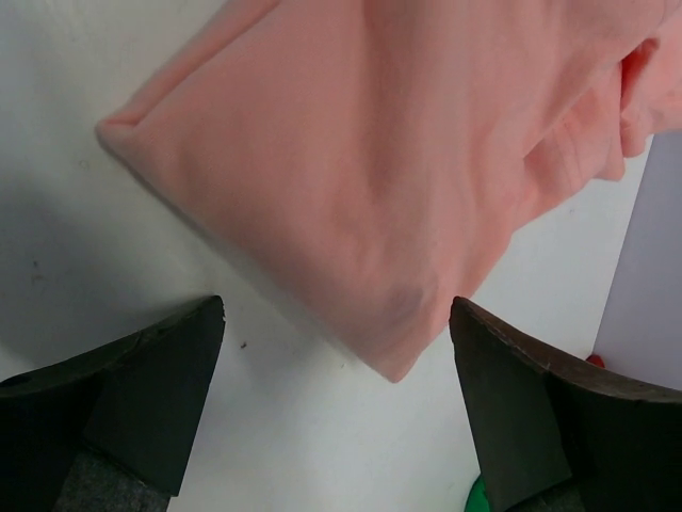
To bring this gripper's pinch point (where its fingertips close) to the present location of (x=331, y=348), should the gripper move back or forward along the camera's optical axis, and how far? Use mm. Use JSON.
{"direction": "forward", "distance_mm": 52}

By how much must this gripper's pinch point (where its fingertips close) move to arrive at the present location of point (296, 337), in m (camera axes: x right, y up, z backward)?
(-0.018, -0.018, -0.034)

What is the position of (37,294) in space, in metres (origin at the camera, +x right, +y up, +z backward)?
(-0.084, -0.011, -0.112)

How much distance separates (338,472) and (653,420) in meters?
0.24

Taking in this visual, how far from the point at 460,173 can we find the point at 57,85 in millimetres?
125

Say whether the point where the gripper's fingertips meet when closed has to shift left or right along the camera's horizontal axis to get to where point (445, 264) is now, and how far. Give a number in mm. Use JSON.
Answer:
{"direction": "right", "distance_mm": 44}

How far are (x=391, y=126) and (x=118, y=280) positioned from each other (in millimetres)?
96

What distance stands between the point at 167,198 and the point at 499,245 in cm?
13.5

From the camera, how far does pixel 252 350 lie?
0.17m

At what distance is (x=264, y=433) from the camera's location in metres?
0.20

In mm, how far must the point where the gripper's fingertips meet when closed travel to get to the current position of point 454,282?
57

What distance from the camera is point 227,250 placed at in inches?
5.69

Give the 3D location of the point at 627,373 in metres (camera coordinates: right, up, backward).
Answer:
(0.366, -0.158, -0.546)

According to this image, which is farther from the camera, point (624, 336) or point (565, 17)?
point (624, 336)

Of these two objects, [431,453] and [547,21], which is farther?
[431,453]

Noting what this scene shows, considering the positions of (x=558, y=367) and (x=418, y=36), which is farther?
(x=418, y=36)

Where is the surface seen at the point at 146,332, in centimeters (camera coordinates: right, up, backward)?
(-5.2, -2.0, -10.7)

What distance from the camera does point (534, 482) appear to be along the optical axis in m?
0.08

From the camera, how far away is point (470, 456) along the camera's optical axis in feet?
1.32

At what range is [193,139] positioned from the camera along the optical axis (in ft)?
0.35

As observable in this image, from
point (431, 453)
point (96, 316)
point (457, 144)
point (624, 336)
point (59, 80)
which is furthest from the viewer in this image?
point (624, 336)

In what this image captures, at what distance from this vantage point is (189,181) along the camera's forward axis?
4.51 inches

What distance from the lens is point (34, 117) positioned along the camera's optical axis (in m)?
0.10

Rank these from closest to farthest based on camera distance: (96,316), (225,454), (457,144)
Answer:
(96,316), (457,144), (225,454)

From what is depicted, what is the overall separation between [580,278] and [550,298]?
0.06m

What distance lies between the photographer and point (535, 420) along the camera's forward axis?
3.17 inches

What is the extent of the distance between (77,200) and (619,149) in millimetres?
258
